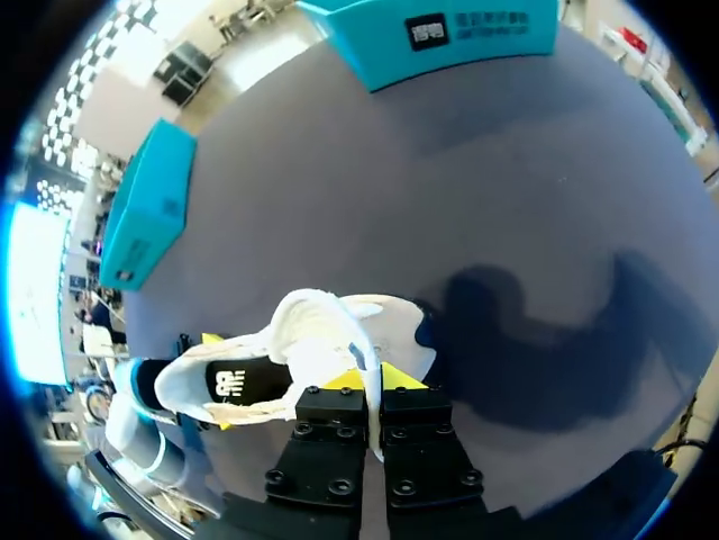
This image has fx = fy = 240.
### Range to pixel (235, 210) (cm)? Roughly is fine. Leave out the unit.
29

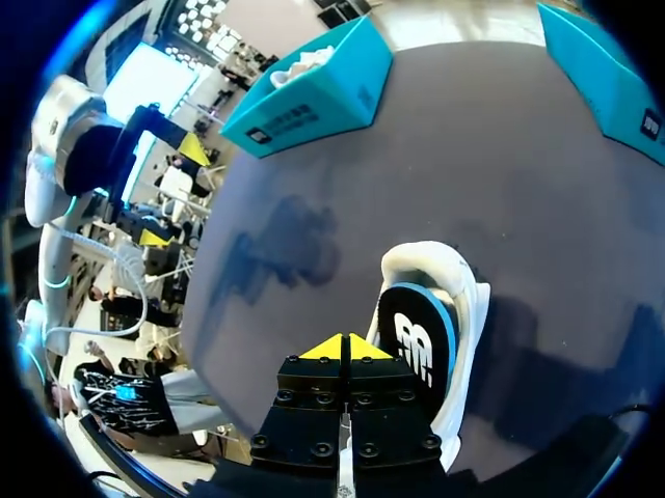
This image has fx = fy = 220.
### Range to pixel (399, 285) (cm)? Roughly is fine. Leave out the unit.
12

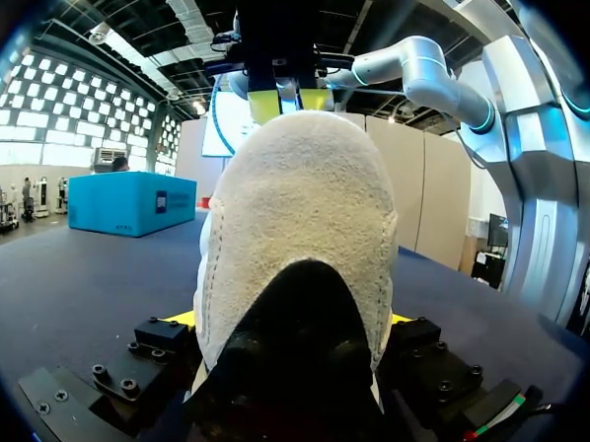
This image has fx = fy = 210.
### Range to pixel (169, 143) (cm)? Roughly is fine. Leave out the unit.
518

